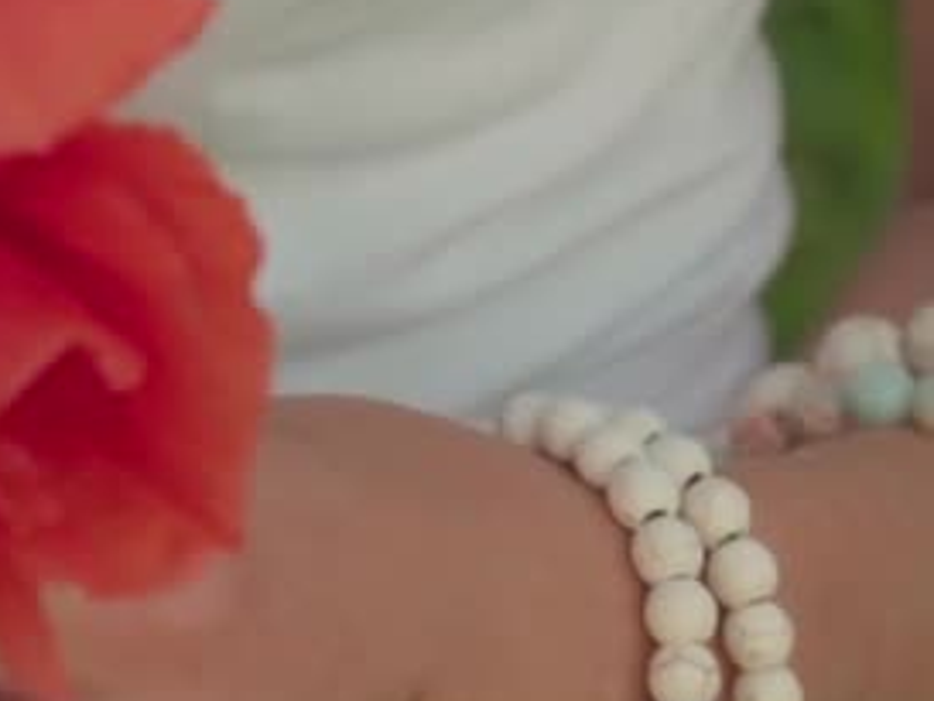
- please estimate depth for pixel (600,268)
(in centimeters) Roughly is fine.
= 90
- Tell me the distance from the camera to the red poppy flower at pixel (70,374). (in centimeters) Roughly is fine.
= 47
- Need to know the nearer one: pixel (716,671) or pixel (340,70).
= pixel (716,671)
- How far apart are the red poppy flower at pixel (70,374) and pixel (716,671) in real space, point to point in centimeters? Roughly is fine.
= 23
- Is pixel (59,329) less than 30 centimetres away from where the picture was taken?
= No
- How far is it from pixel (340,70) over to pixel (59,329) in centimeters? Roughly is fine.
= 39
